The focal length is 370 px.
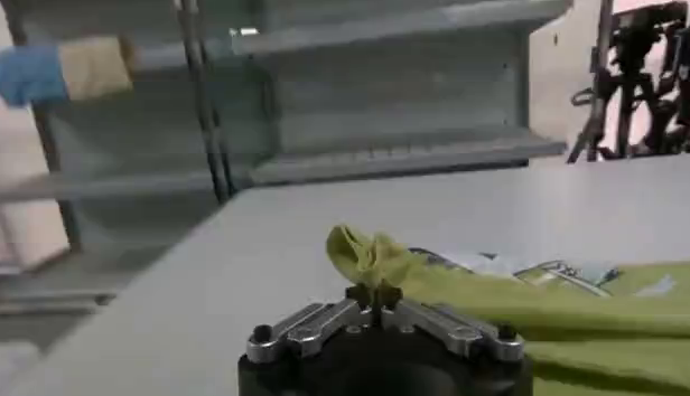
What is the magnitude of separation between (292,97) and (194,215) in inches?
24.72

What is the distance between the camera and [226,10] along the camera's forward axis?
1.297 m

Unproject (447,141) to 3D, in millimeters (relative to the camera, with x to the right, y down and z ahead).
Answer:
(326, -180, 1172)

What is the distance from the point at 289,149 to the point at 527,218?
3.573 ft

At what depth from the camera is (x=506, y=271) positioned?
1.001 ft

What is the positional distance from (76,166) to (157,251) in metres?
0.482

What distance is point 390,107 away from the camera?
136.9 cm

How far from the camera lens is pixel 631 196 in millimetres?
432

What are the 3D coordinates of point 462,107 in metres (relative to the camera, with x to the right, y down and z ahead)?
(0.429, -0.330, 1.348)

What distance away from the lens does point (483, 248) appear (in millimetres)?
354

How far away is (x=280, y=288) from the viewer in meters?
0.328

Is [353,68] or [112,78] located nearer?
[112,78]

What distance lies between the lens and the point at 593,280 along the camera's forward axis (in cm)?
27.4

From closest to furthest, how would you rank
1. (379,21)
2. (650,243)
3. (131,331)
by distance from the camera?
(131,331)
(650,243)
(379,21)

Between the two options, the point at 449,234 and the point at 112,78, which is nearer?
the point at 449,234

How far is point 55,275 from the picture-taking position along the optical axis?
139.8cm

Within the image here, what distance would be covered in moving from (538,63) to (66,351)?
146.9 cm

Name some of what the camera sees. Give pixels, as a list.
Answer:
- small tuft [366,258]
